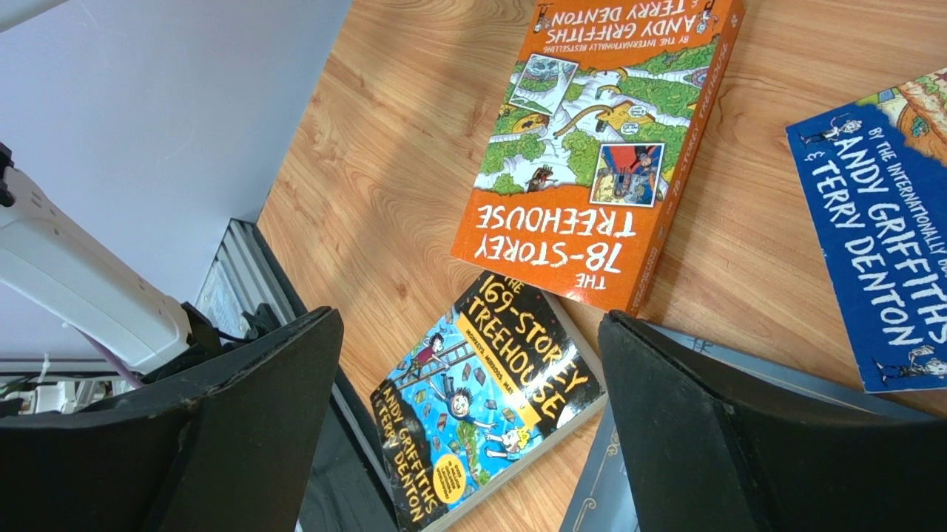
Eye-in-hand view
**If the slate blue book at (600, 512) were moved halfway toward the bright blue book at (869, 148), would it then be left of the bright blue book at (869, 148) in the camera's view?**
yes

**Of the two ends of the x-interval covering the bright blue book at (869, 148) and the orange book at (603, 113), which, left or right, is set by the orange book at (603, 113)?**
left

